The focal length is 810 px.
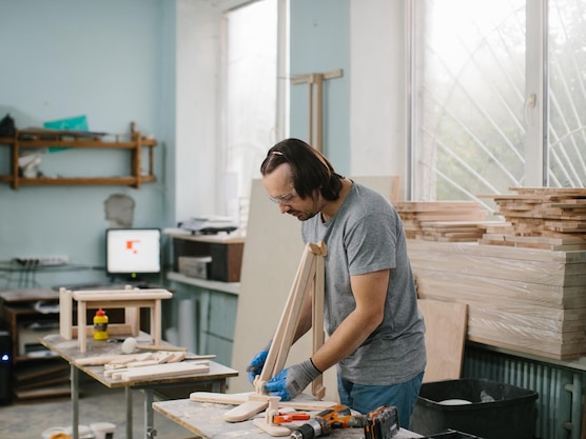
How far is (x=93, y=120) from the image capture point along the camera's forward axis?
6.15 metres

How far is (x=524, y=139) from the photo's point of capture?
3853 millimetres

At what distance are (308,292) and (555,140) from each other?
5.70 feet

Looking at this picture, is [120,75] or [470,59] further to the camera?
[120,75]

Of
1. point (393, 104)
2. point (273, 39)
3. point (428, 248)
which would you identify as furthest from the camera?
point (273, 39)

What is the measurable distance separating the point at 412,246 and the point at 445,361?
543 mm

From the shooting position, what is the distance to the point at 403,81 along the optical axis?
14.7 ft

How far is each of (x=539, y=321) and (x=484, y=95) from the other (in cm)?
136

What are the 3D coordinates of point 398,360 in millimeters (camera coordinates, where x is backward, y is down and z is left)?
(-2414, 418, -314)

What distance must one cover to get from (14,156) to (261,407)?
3973 millimetres

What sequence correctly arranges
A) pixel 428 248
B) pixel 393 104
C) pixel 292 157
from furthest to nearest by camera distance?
pixel 393 104 > pixel 428 248 > pixel 292 157

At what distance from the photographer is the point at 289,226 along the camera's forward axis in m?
4.62

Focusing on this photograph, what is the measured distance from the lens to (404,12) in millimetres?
4477

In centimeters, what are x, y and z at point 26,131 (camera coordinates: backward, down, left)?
(-570, -62, 187)

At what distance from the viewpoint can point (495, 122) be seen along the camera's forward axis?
4018 millimetres

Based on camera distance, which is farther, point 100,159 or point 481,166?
point 100,159

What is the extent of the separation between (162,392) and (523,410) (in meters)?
1.55

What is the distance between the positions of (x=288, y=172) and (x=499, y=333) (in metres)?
1.46

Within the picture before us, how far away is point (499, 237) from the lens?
3.39 metres

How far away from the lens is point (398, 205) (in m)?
3.89

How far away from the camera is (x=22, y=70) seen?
586 cm

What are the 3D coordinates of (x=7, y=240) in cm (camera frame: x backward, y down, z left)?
(-585, 15, 205)

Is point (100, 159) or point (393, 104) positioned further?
point (100, 159)
